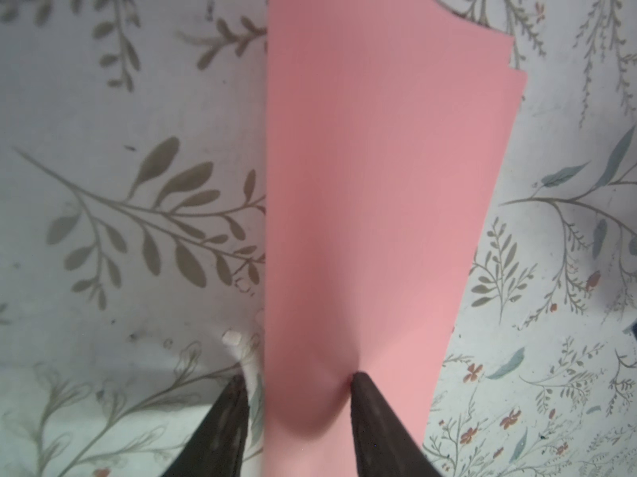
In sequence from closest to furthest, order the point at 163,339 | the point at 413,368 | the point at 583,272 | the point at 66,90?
the point at 66,90 → the point at 163,339 → the point at 413,368 → the point at 583,272

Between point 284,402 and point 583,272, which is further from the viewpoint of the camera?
point 583,272

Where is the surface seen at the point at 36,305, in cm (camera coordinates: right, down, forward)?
(-7.2, 1.6, 6.4)

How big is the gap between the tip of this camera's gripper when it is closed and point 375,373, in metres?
0.034

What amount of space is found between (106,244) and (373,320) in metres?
0.087

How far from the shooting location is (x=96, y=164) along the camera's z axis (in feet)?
0.197

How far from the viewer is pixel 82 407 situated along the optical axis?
7.6cm

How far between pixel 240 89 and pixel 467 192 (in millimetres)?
87

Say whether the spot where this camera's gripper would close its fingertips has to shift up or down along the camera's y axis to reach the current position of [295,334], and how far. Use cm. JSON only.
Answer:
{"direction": "up", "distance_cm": 2.0}

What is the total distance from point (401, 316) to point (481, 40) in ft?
0.301

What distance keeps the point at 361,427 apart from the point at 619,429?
13.42 inches

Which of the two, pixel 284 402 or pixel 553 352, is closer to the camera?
pixel 284 402

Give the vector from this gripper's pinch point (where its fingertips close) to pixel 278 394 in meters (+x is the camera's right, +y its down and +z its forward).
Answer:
(-0.008, 0.003, 0.003)

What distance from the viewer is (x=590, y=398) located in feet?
0.715

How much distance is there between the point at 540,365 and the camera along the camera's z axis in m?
0.172

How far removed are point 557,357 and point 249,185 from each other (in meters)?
0.214

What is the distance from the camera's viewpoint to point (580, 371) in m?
0.196

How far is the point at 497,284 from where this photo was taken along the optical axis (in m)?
0.131

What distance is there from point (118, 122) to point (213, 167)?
2.3cm

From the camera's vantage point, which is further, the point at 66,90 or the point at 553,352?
the point at 553,352

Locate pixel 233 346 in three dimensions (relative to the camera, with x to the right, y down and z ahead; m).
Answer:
(-0.029, 0.034, 0.089)

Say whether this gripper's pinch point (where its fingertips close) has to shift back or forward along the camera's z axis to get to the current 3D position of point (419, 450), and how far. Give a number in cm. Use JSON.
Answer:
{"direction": "back", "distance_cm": 3.2}

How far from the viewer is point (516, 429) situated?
189mm

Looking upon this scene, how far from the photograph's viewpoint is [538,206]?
4.89 inches

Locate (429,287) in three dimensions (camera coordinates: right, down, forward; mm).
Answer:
(44, 19, 111)

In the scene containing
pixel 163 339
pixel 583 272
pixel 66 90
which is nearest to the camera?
pixel 66 90

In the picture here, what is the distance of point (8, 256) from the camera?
0.059 m
